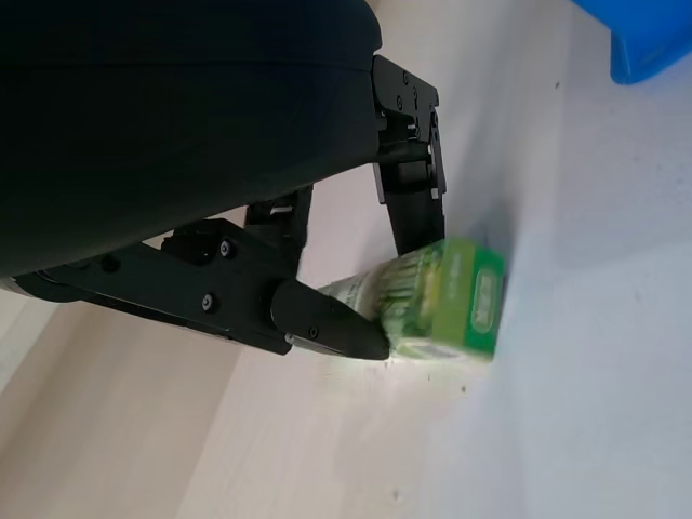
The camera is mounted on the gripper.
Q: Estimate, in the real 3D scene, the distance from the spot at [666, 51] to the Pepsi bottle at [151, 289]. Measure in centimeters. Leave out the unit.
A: Not found
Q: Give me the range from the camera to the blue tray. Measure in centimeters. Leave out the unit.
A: 13.2
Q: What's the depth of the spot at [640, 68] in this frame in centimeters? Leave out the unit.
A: 13.8
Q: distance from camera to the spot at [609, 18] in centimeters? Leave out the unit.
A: 13.2
